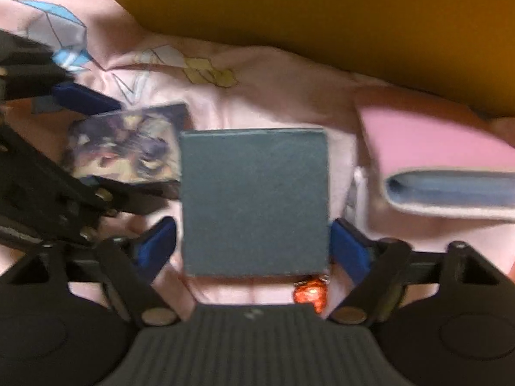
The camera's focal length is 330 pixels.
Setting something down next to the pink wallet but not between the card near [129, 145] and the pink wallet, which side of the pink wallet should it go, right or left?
Right
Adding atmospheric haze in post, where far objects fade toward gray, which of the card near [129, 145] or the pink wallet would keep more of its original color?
The pink wallet
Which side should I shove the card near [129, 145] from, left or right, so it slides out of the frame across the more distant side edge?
Left
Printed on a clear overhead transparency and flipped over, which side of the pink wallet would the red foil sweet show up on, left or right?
Right
